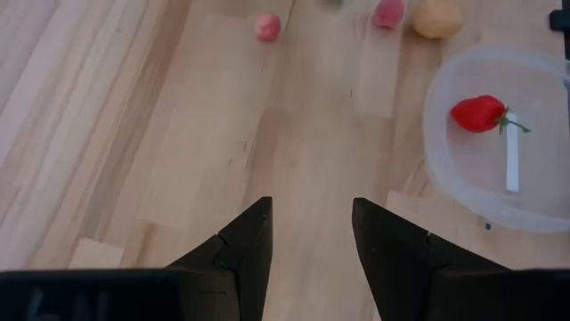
the red toy strawberry located at [479, 111] lateral position vs fingertips - 17.7cm to the right
fingers to the red toy strawberry located at [479, 111] forward along the approach axis - 18.4cm
the red toy strawberry located at [479, 111] up/down from approach axis (gripper frame) - 0.7cm up
